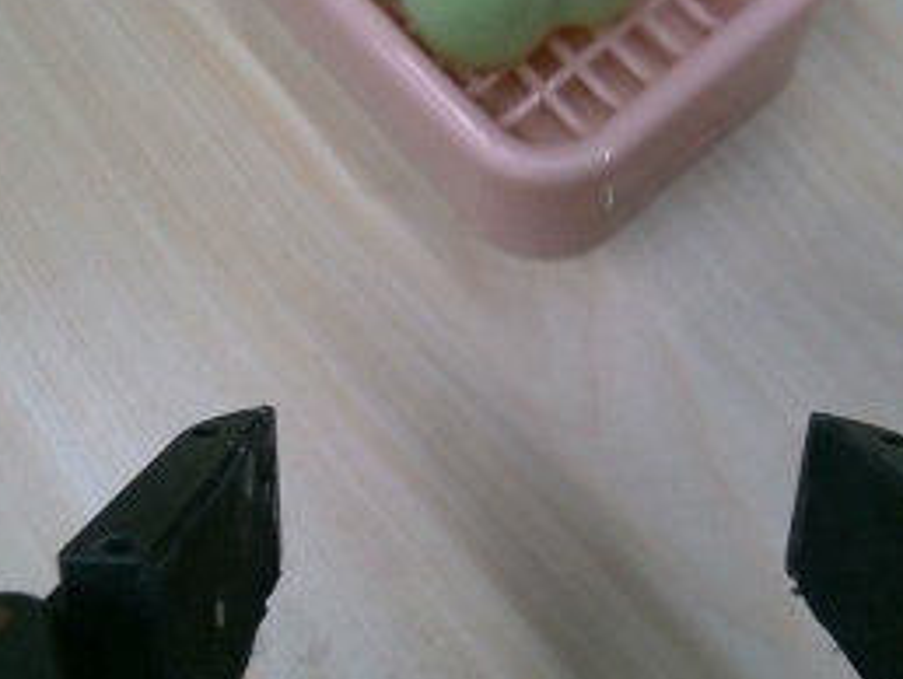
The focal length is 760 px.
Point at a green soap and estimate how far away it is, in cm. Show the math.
Location: (481, 19)
Endpoints: (411, 22), (551, 22)
Apparent size = 551 - 411 = 140 px
True size ≈ 2.6 cm
Distance from the camera = focal length * true size / apparent size = 760 * 2.6 / 140 = 14.1 cm
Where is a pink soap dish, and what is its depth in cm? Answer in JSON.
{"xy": [579, 110], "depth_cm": 15.4}
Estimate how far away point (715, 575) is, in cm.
14.9
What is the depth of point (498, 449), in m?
0.158
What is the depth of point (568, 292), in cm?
16.2
